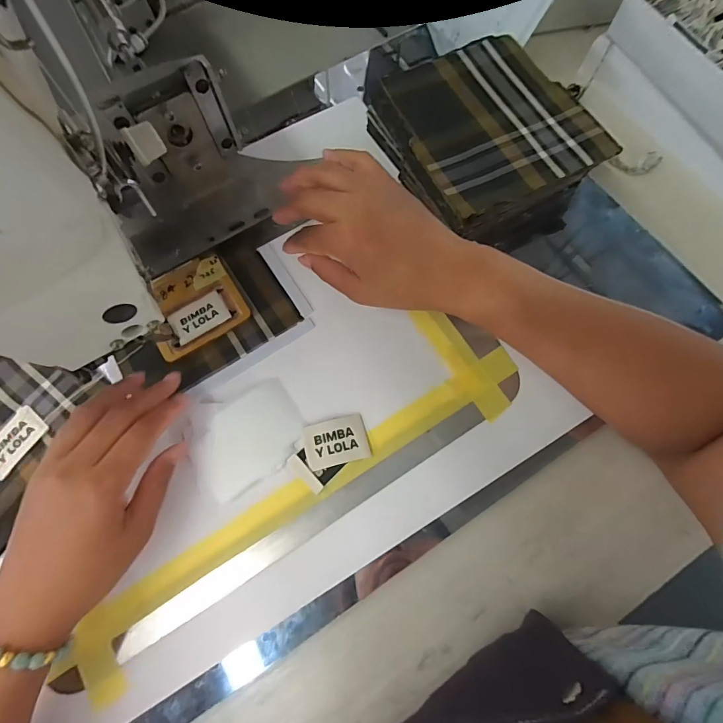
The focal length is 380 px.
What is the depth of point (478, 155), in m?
0.33
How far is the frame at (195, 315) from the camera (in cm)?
33.6
